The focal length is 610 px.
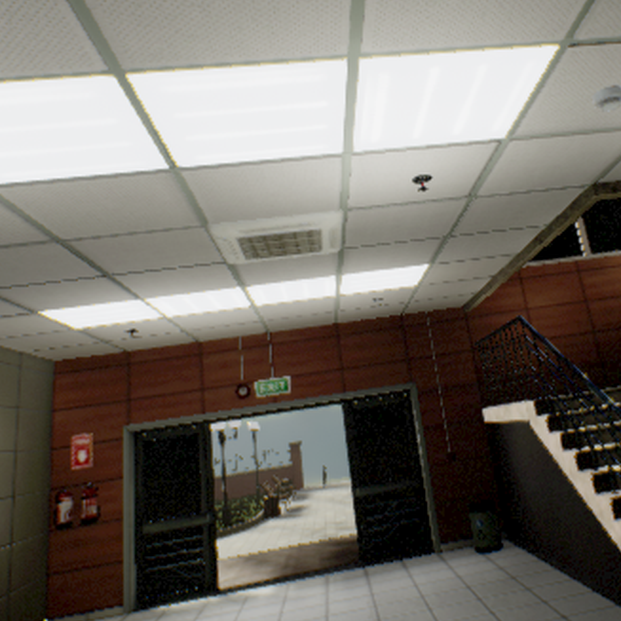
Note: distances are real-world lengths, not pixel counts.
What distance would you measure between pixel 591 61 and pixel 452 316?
6851 millimetres

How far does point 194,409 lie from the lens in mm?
9298

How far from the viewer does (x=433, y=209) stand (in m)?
4.71

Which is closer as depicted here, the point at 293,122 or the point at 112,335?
the point at 293,122

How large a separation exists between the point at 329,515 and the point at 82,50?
19008 millimetres

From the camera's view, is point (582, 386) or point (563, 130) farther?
point (582, 386)

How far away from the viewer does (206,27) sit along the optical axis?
7.54ft

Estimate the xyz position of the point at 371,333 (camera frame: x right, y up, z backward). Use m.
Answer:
(0.97, -0.28, -9.39)

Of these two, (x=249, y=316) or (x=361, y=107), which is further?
(x=249, y=316)

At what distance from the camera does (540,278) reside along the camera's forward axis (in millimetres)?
9448

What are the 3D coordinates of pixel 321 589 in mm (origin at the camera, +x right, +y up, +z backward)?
(221, -3267, -8049)

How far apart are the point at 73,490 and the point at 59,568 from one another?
35.9 inches

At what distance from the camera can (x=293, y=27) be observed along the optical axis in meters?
2.33

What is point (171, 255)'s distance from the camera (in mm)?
5162

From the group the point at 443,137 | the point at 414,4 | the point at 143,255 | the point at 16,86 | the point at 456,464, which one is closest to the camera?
the point at 414,4

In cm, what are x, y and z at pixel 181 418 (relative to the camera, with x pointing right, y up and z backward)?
(-173, -141, -926)

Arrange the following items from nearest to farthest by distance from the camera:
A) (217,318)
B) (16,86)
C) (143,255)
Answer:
(16,86), (143,255), (217,318)

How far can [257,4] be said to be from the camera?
2.18 metres

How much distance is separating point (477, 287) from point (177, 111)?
5.94m

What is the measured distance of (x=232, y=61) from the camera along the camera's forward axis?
254cm

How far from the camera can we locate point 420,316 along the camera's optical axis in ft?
30.9

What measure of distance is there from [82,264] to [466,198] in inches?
122

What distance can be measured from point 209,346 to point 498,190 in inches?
234
